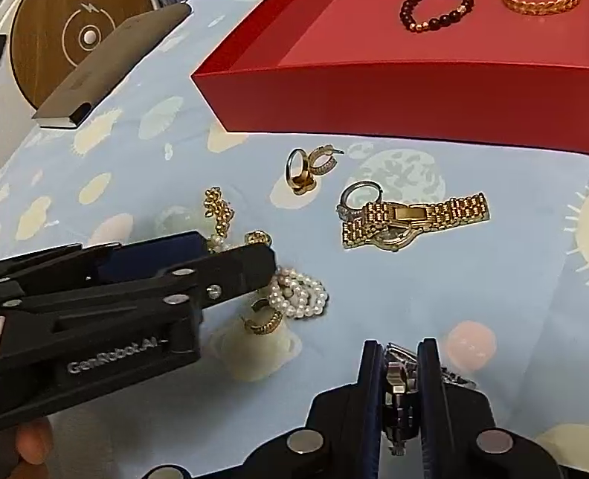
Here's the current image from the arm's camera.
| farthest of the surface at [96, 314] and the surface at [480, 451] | surface at [96, 314] |
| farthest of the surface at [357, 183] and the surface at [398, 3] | surface at [398, 3] |
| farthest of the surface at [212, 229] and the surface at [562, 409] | surface at [212, 229] |
